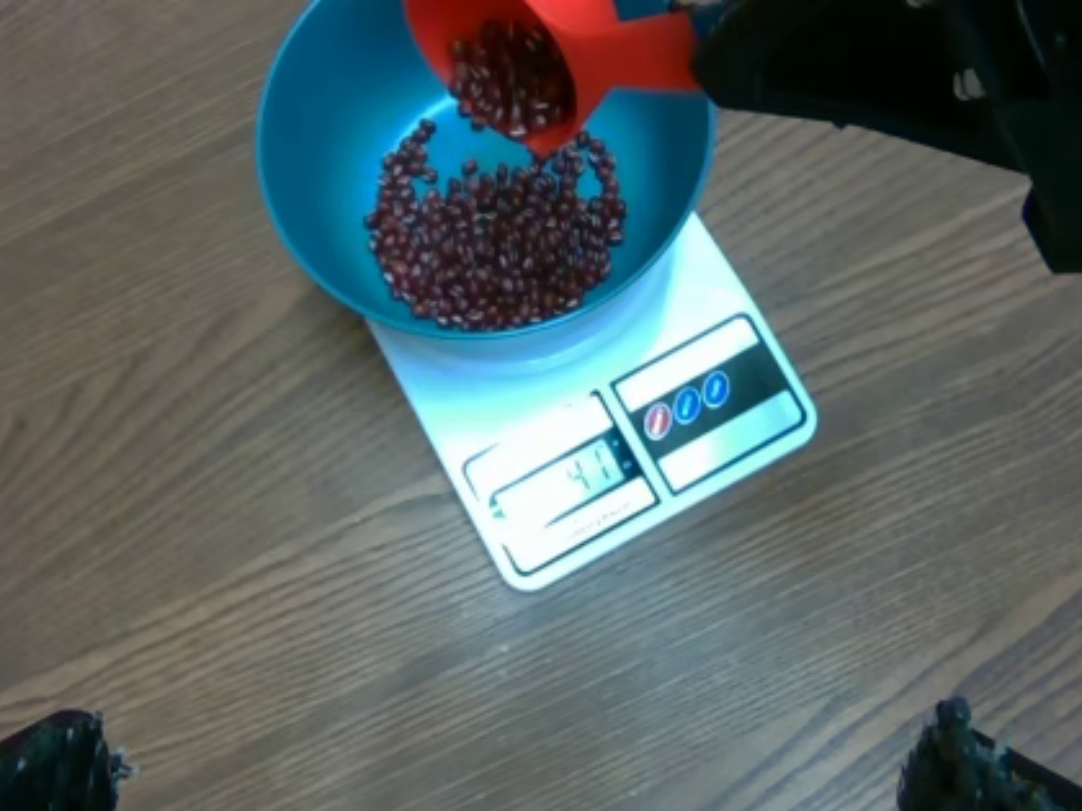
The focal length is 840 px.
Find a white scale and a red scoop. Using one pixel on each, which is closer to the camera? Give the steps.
White scale: pixel (601, 420), depth: about 36.1 cm
Red scoop: pixel (635, 52), depth: about 20.4 cm
Comparison: 20.4 < 36.1
Closer: red scoop
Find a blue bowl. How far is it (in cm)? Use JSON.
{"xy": [354, 88], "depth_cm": 35.0}
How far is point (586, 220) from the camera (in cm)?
35.7
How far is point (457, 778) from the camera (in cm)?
35.6
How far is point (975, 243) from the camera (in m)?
0.386
